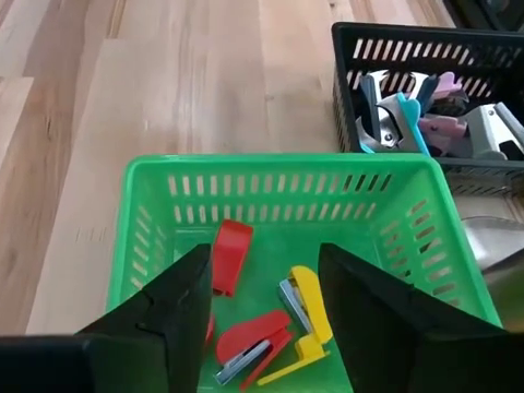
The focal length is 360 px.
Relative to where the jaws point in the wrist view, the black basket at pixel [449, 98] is three centimetres up.
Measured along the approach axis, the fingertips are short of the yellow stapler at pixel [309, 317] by four centimetres.
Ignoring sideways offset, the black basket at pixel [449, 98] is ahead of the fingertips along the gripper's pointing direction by sixteen centimetres.
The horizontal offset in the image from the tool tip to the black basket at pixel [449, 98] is fourteen centimetres right.
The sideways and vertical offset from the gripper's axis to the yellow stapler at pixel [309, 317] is two centimetres right and six centimetres down.
